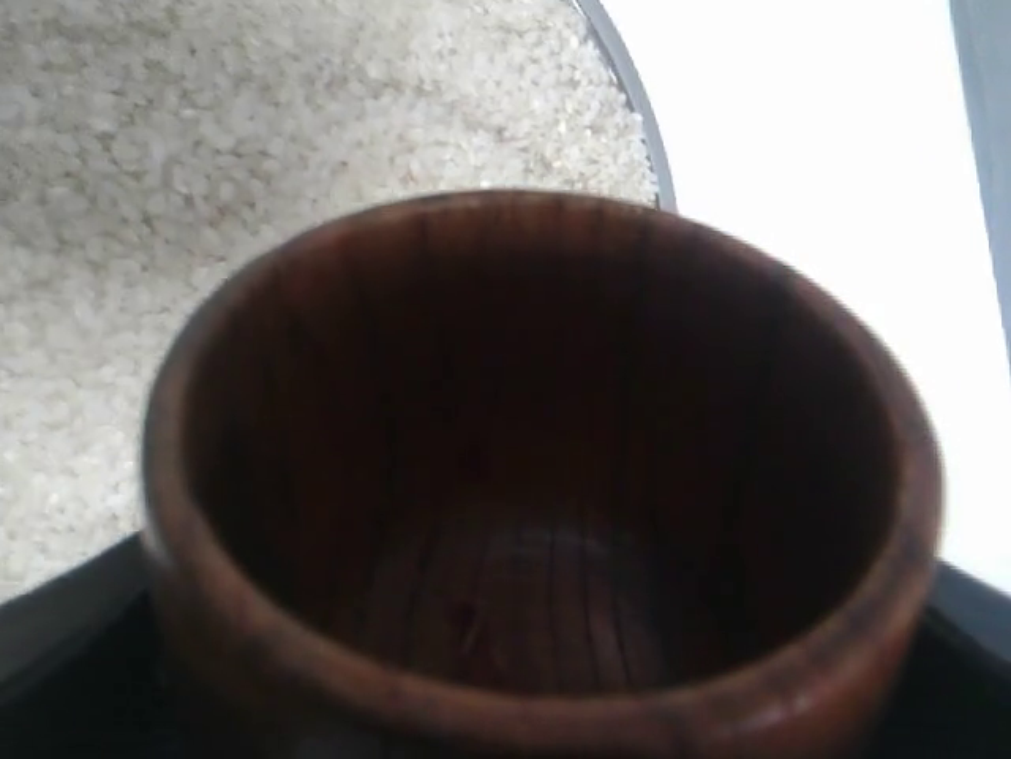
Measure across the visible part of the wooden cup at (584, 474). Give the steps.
Actual size ≈ 7.4 cm
Edge pixels: (144, 474), (940, 474)
Size in pixels = 940 - 144 = 796 px
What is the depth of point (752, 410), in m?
0.102
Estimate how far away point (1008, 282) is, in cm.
36.8
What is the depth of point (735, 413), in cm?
10.4
